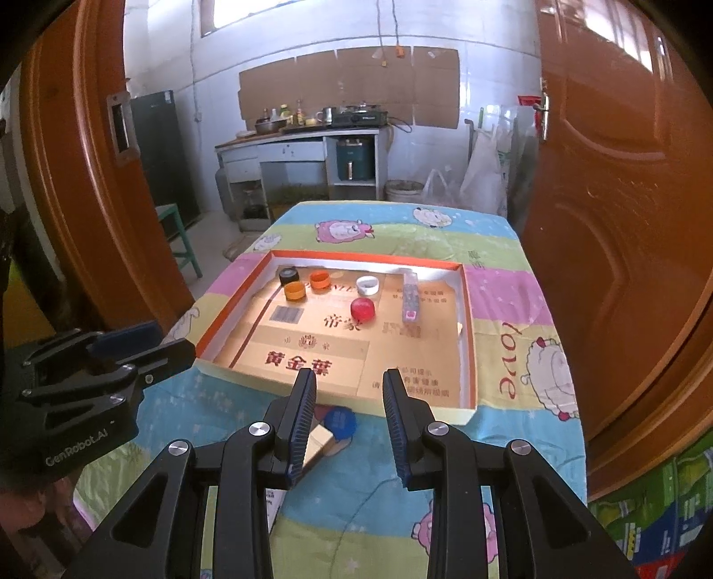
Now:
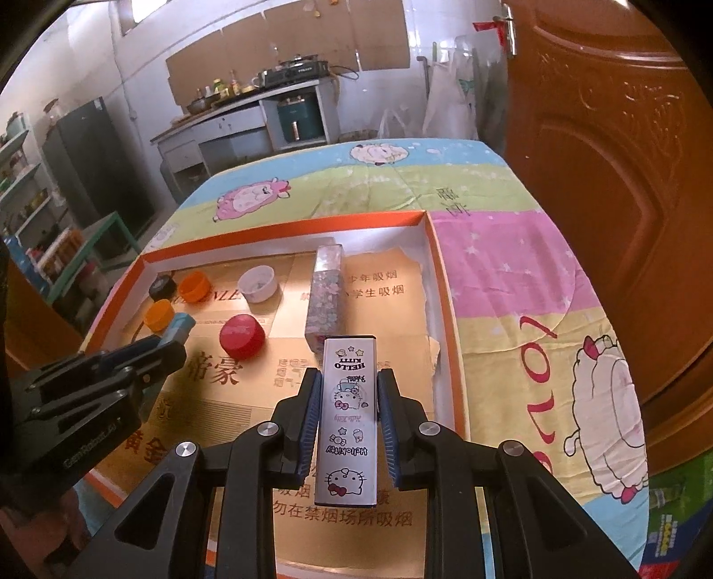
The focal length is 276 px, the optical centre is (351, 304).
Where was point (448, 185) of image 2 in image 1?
[475, 249]
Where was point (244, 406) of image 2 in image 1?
[365, 341]
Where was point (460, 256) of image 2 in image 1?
[476, 290]
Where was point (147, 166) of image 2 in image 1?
[201, 168]
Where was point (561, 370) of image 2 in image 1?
[521, 348]
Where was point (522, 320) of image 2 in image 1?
[504, 323]
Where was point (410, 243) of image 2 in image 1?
[451, 279]
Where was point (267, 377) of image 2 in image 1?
[377, 328]
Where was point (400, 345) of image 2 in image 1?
[444, 323]
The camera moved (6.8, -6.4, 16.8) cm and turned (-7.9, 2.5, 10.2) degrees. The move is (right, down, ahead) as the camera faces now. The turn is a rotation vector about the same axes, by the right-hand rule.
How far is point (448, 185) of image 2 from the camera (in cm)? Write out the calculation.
Match in image 1: (475, 249)
Lens distortion: too large to triangulate
Depth: about 28.2 cm
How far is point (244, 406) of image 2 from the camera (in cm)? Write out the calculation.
Match in image 1: (365, 341)
Lens distortion: too large to triangulate
Depth: about 14.7 cm
